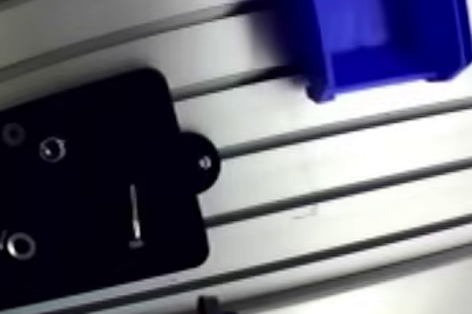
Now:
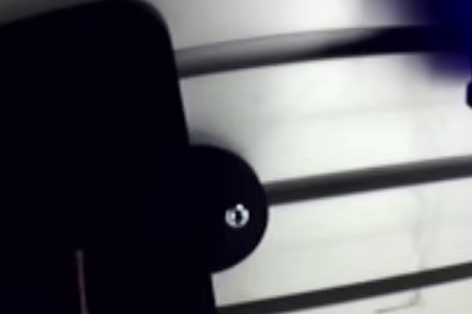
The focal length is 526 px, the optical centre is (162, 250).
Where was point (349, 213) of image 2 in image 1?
[264, 161]
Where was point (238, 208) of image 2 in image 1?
[205, 158]
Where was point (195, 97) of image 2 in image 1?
[181, 110]
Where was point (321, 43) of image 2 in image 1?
[237, 78]
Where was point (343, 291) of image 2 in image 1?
[271, 207]
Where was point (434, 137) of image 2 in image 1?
[301, 117]
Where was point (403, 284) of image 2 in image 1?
[304, 201]
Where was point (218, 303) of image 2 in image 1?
[204, 215]
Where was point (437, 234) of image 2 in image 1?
[317, 169]
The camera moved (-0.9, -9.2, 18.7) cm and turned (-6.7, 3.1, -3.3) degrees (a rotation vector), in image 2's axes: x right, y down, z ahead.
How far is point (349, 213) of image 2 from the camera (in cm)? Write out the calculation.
Same point in image 1: (264, 161)
Lens distortion: too large to triangulate
Estimated depth ≈ 18.3 cm
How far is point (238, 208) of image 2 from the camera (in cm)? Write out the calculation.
Same point in image 1: (205, 158)
Lens distortion: small
Without the rotation = (205, 158) rotated by (6.7, -3.1, 3.3) degrees = (184, 95)
Shift in y = 95 - 208 = -113 px
Pixels from centre = 95 - 250 = -155 px
Depth = (focal length * move down - pixels from centre * move ahead) / shift = (526 * (-9.2) - (-155) * 18.7) / (-113) = (-4839.2 - (-2898.5)) / (-113) = -1940.7 / (-113) = 17.2 cm
